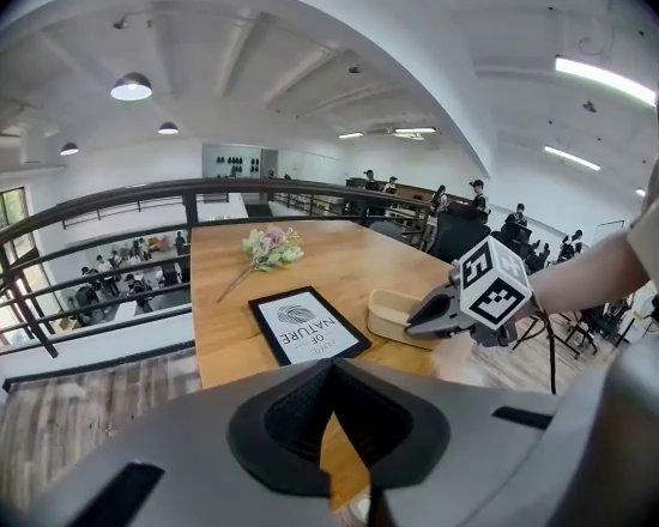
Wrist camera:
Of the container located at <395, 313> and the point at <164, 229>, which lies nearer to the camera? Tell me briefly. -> The container located at <395, 313> sits closer.
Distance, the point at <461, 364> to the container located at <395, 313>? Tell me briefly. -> About 7in, straight-line.
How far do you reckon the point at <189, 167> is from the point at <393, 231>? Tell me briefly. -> Estimated: 252in.
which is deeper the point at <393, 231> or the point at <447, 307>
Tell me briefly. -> The point at <393, 231> is further away.
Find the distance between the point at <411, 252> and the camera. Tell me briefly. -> Close to 35in.
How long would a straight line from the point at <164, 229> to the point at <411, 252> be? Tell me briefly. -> Roughly 51in in a straight line.
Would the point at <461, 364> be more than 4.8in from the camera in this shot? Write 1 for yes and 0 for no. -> 1
